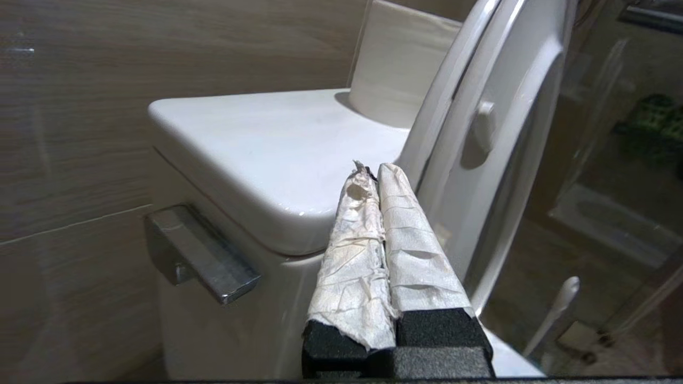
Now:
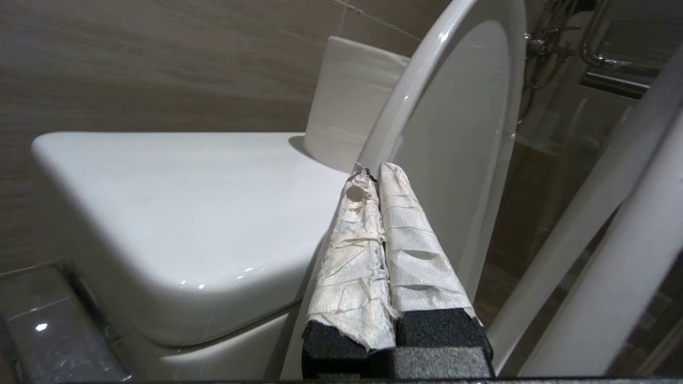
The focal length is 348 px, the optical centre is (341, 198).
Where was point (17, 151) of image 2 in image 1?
[113, 114]
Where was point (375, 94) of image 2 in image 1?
[416, 54]
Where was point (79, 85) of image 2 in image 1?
[155, 54]
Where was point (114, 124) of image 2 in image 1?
[182, 87]
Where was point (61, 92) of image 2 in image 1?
[142, 61]
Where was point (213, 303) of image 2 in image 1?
[312, 226]
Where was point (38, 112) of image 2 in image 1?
[126, 80]
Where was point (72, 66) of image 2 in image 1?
[149, 37]
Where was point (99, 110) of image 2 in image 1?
[170, 75]
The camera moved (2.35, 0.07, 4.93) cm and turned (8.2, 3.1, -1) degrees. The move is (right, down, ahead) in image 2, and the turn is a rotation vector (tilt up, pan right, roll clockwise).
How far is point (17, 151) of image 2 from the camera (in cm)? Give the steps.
In image 1: (113, 114)
Lens distortion: small
With the camera's turn undone = (113, 114) rotated by (-8.2, -3.1, 1) degrees = (92, 159)
Disparity in x = 92 − 17 = 75 px
Pixels from centre = 92 − 341 = -249 px
Depth = (focal length × move right − pixels from centre × move ahead) ÷ disparity = (348 × 2.35 − (-249) × 4.93) ÷ 75 = (817.8 − (-1227.57)) ÷ 75 = 2045.37 ÷ 75 = 27.3 cm
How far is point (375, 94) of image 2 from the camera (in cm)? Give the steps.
In image 1: (416, 54)
Lens distortion: small
With the camera's turn undone = (416, 54) rotated by (-8.2, -3.1, 1) degrees = (395, 112)
Disparity in x = 395 − 375 = 20 px
Pixels from centre = 395 − 341 = 54 px
Depth = (focal length × move right − pixels from centre × move ahead) ÷ disparity = (348 × 2.35 − 54 × 4.93) ÷ 20 = (817.8 − 266.22) ÷ 20 = 551.58 ÷ 20 = 27.6 cm
